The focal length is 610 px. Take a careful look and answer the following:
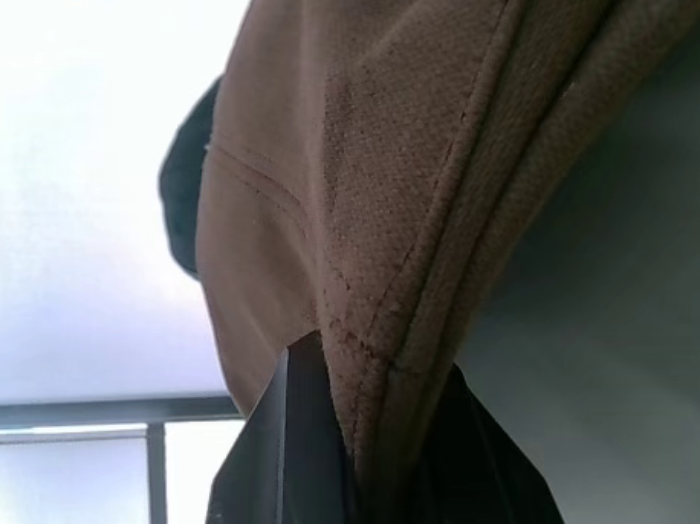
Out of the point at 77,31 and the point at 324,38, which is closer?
the point at 324,38

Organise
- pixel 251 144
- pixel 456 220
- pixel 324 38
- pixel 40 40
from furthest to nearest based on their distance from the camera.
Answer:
pixel 40 40 > pixel 251 144 > pixel 324 38 > pixel 456 220

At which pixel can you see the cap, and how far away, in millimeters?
[422, 164], 63 millimeters

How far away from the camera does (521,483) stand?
2.51 inches

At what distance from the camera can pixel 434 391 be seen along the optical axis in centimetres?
6.4

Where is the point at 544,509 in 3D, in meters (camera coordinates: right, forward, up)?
(0.020, 0.062, -0.026)

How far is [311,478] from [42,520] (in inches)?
37.50

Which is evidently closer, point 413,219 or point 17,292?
point 413,219

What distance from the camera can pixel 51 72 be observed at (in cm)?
60.9

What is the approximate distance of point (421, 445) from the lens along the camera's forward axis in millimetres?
66

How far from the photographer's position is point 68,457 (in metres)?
0.804

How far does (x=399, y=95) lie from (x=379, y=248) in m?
0.018

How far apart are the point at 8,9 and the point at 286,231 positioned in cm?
60.3

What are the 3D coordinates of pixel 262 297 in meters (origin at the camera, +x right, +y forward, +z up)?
(-0.021, 0.141, -0.008)

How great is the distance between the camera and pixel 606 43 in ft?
0.206

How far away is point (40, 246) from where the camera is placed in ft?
2.335

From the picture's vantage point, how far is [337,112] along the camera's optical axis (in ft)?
0.251
